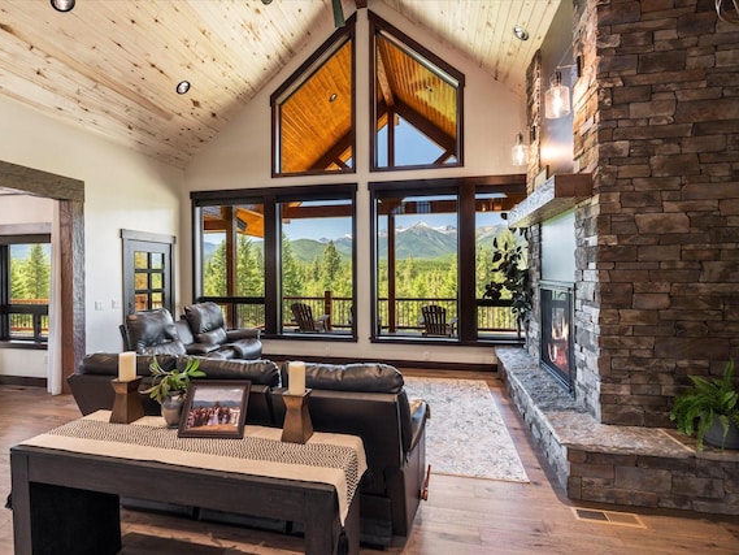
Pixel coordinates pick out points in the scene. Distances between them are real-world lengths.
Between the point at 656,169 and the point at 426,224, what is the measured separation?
12.5 ft

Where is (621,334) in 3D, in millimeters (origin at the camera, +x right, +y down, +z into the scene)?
(1806, 411, 2931)

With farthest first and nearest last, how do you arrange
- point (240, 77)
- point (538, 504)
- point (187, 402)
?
point (240, 77) → point (538, 504) → point (187, 402)

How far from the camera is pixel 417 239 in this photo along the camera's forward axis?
6.60 metres

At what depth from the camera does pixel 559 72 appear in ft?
12.5

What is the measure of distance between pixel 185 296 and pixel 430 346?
14.1 ft

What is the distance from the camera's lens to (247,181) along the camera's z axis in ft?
22.4

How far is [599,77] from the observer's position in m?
2.97

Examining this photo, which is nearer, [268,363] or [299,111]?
[268,363]

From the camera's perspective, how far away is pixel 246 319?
7.12m

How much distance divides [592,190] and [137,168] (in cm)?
605

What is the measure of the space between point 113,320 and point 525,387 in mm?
5325

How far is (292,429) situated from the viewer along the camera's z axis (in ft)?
6.24

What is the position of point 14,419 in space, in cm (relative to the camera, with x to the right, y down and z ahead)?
(-360, 144, 407)

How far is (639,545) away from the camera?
221 centimetres

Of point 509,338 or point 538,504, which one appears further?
point 509,338

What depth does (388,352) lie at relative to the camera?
20.8ft

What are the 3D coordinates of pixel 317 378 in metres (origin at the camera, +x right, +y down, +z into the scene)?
(-0.27, 0.53, 2.12)

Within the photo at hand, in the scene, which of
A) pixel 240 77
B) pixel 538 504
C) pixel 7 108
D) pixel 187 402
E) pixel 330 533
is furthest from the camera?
pixel 240 77

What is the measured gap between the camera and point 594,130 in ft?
9.97

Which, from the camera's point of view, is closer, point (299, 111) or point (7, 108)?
point (7, 108)

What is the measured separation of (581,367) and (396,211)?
3940 mm

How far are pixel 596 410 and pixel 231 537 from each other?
2.59 metres
